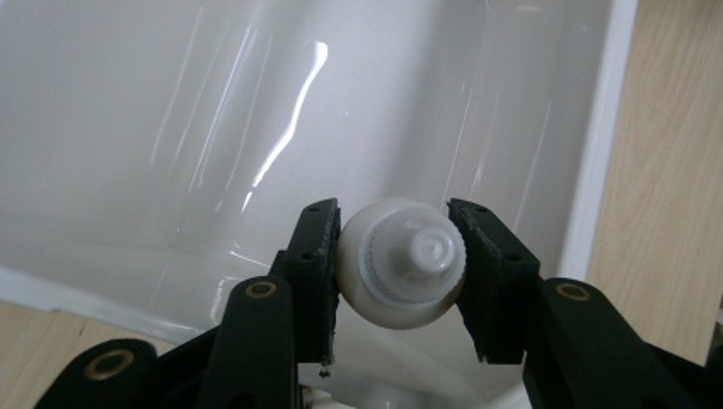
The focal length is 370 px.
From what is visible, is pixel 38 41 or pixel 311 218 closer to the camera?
pixel 311 218

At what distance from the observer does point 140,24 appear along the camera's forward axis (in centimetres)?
24.1

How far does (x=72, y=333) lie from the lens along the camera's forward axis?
0.697 feet

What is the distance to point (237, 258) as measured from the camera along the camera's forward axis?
0.721 feet

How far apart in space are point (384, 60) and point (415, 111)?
39mm

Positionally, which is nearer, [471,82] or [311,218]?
[311,218]

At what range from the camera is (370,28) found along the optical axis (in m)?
0.241

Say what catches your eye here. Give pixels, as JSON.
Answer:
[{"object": "white ball-shaped bottle", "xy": [401, 263]}]

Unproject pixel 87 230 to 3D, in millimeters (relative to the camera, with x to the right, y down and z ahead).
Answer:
(-166, 16, 223)

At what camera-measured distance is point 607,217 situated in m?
0.229

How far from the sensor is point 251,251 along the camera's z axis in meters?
0.220

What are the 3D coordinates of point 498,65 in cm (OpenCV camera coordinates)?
(9.1, -9.2, 24.4)

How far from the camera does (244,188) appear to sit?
22.5cm

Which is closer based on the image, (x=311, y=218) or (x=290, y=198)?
(x=311, y=218)

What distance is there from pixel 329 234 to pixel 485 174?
167 millimetres

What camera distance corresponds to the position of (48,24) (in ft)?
0.799

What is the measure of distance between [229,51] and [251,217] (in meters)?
0.109

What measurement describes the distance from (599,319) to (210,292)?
0.668ft
